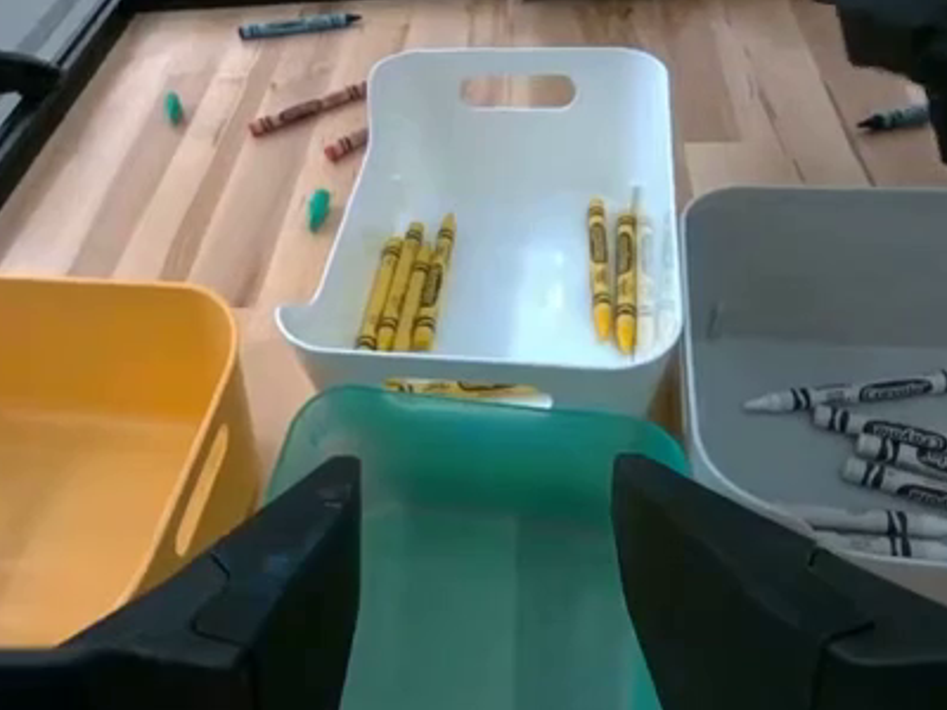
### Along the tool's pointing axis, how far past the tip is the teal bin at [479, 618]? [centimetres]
Close to 13.0 centimetres.

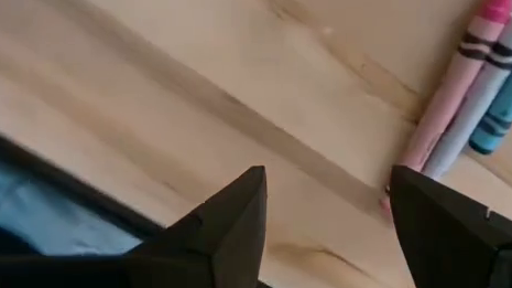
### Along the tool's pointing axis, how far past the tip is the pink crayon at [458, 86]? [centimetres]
Close to 1.5 centimetres.

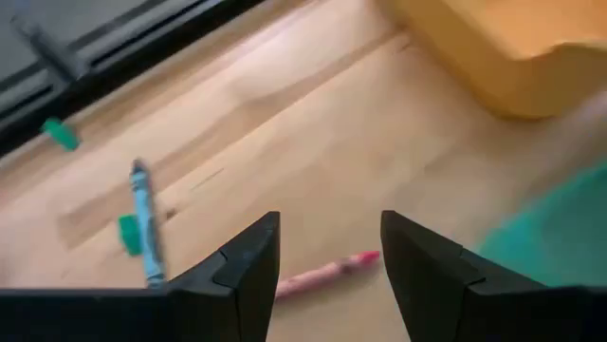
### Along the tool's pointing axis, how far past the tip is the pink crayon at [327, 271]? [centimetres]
Close to 4.3 centimetres.

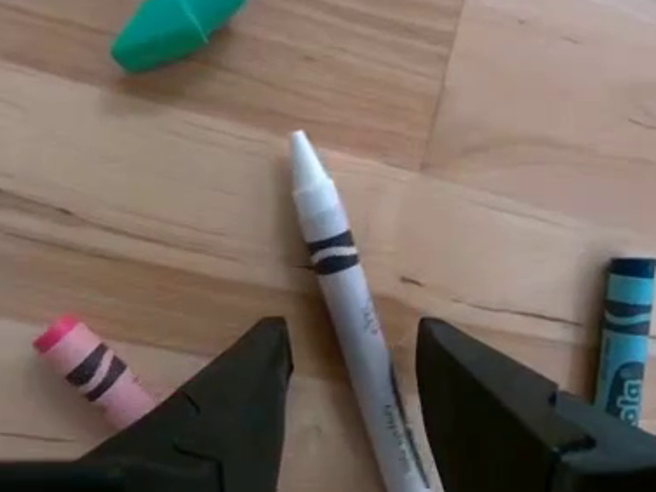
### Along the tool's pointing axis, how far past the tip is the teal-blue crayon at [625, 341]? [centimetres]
Close to 0.5 centimetres.

